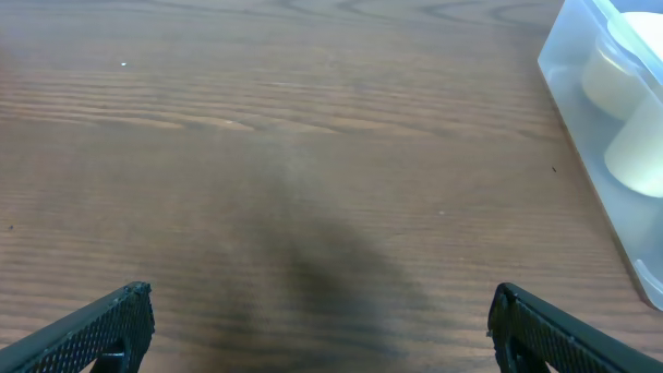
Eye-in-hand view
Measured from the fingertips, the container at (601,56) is 323mm away.
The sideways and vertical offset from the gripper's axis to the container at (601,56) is 229mm to the right and 36mm up.
